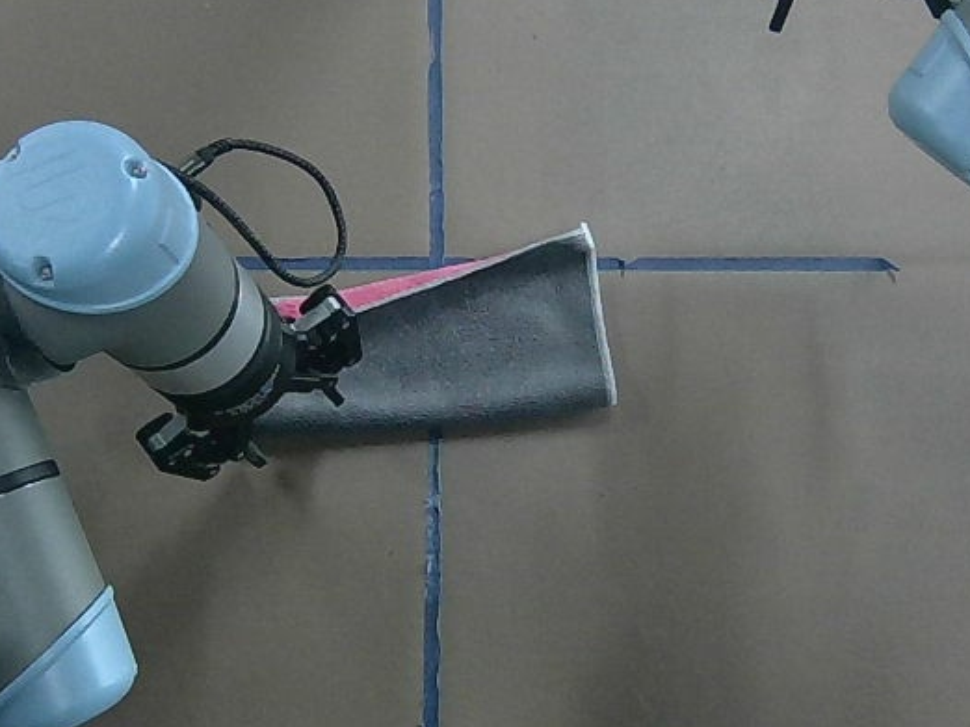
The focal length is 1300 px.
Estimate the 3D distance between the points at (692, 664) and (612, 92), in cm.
41.7
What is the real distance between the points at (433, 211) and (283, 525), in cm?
24.7
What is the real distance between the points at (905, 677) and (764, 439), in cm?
17.2
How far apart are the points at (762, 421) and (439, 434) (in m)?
0.21
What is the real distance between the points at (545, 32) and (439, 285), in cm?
23.5
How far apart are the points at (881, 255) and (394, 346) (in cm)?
34.3
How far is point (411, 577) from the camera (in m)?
0.82
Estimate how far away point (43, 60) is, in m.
0.95
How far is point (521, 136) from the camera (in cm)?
93.7
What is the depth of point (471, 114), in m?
0.94
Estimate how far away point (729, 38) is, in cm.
96.8
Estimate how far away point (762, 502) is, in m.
0.84
